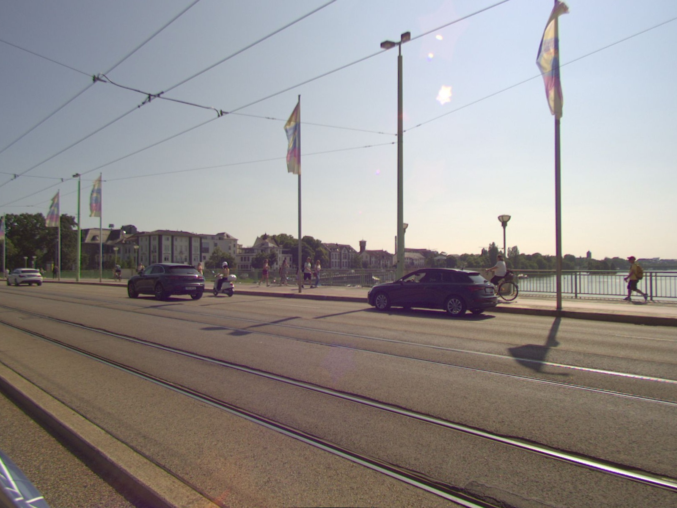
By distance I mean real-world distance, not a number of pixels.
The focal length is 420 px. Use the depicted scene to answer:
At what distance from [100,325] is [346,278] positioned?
16709 millimetres

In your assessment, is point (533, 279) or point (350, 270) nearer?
point (533, 279)

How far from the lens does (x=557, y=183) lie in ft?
44.6

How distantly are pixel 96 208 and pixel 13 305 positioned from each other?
2599cm

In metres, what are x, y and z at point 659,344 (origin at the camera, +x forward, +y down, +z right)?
(7.85, 1.63, 5.94)

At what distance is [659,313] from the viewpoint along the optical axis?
1199 cm

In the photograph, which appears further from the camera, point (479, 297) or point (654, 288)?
point (654, 288)

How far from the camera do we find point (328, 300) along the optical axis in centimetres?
1916

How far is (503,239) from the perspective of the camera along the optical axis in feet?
62.6

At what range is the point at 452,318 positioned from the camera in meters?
12.1

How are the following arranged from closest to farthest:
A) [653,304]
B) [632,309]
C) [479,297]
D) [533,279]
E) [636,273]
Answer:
[479,297]
[632,309]
[653,304]
[636,273]
[533,279]

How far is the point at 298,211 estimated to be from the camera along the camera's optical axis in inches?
844

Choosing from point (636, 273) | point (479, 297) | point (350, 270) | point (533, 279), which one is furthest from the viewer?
point (350, 270)

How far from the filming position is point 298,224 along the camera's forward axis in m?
21.4

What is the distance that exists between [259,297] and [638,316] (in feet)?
51.7

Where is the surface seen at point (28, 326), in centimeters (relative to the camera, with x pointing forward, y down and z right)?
(970, 163, -716)

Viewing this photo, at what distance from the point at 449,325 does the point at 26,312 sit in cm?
1245

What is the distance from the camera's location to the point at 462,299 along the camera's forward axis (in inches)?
482

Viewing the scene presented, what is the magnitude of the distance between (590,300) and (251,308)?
1233cm

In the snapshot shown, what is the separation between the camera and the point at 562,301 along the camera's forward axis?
1543 cm

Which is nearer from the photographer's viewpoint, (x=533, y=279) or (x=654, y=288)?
(x=654, y=288)

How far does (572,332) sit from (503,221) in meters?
10.3

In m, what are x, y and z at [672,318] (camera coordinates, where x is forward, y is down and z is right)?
(11.20, 1.66, 8.79)
